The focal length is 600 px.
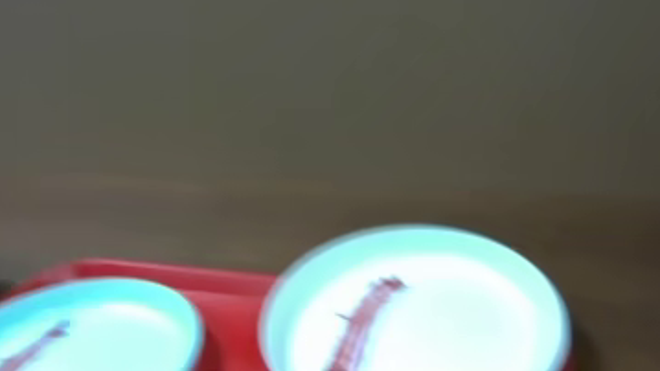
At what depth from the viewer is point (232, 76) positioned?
641 mm

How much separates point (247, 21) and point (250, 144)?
13.1cm

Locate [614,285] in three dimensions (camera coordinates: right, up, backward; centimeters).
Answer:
(20.5, -7.2, -42.4)

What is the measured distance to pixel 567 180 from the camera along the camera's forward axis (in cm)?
57.6

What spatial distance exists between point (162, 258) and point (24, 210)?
9.31 inches

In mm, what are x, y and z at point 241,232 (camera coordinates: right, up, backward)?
(-83, -44, -557)

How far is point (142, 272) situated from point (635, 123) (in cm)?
44.8

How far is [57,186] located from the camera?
718mm

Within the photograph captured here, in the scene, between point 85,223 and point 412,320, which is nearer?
point 412,320

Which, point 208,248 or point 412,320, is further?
point 208,248

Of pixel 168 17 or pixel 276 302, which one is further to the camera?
pixel 168 17

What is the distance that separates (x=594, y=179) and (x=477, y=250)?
21.8 cm

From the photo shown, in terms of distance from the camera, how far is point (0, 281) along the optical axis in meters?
0.511

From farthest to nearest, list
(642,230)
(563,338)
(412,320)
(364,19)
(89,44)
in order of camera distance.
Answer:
1. (89,44)
2. (364,19)
3. (642,230)
4. (412,320)
5. (563,338)

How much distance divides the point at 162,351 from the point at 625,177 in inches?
17.27

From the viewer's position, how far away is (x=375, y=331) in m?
0.379

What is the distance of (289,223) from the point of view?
56.9cm

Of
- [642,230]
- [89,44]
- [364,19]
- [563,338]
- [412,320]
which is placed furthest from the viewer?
[89,44]

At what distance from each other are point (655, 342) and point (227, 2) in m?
0.482

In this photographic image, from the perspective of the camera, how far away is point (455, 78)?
0.570 meters

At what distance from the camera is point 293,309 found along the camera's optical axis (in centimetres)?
39.3

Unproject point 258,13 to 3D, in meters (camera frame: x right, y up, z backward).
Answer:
(-0.071, 0.170, -0.605)

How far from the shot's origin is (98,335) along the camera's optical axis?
0.418m
